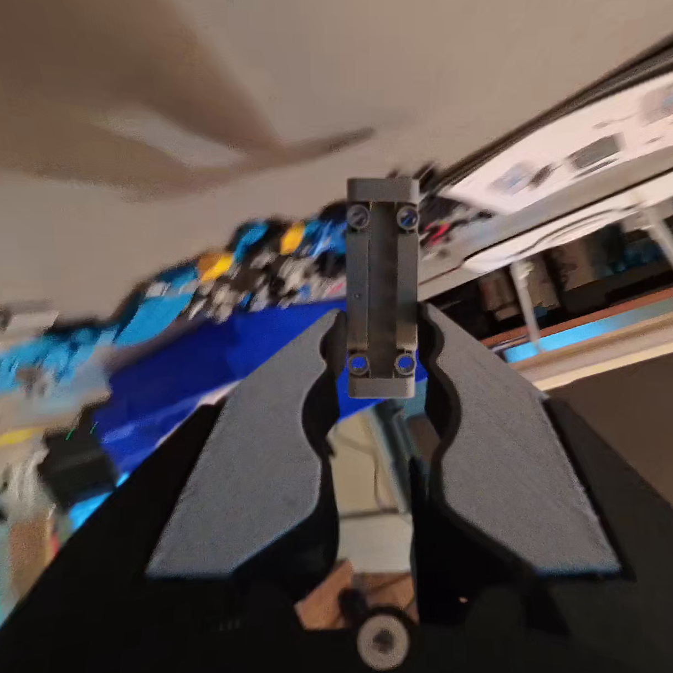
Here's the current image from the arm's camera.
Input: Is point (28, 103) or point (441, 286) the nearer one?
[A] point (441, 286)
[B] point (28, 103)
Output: [B]
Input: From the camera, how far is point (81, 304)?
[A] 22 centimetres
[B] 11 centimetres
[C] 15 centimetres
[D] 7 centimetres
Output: [A]
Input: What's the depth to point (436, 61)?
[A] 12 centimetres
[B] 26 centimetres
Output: [A]
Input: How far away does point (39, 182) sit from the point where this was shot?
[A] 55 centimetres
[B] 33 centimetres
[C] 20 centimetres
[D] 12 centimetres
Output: [D]
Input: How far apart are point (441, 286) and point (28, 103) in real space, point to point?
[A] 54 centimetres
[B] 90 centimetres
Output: [A]
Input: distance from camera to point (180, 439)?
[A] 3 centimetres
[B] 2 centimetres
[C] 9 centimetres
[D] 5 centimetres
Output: [C]
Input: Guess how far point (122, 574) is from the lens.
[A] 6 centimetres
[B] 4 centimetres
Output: [A]
